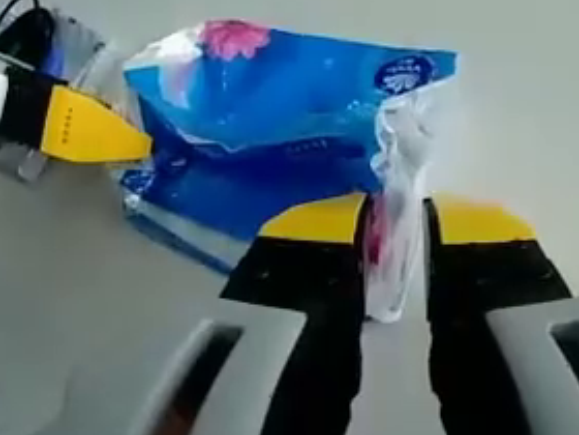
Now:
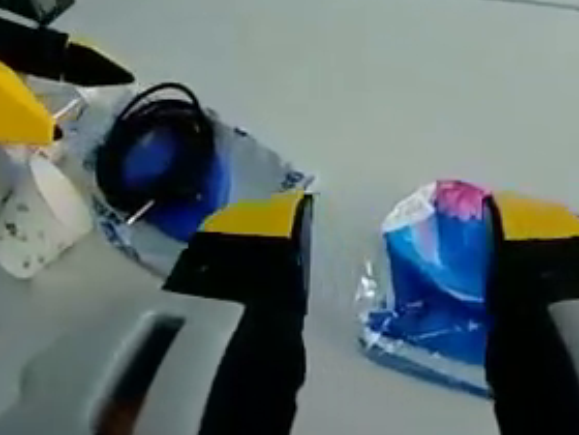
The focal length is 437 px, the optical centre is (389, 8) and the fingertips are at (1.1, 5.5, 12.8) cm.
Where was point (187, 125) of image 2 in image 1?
[40, 32]
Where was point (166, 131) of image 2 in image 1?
[24, 44]
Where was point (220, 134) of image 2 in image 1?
[58, 28]
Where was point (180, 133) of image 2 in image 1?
[36, 42]
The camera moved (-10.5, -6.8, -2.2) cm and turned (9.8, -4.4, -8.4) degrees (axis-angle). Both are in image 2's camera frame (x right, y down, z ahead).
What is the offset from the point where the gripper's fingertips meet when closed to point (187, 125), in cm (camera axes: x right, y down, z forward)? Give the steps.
In image 1: (40, 32)
Lens distortion: too large to triangulate
Depth ~ 29.9 cm
Right of the camera ~ -15.4 cm
Down from the camera ~ 8.9 cm
Offset = (right, down, depth) - fingertips = (-15.4, 8.9, 29.9) - (1.1, 5.5, 12.8) = (-16.5, 3.4, 17.1) cm
Between the fingers? no
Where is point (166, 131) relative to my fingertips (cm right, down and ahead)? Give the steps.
In image 1: (24, 44)
Lens distortion: too large to triangulate
Depth ~ 30.3 cm
Right of the camera ~ -17.6 cm
Down from the camera ~ 9.7 cm
Offset = (right, down, depth) - fingertips = (-17.6, 9.7, 30.3) - (1.1, 5.5, 12.8) = (-18.7, 4.2, 17.5) cm
Between the fingers? no
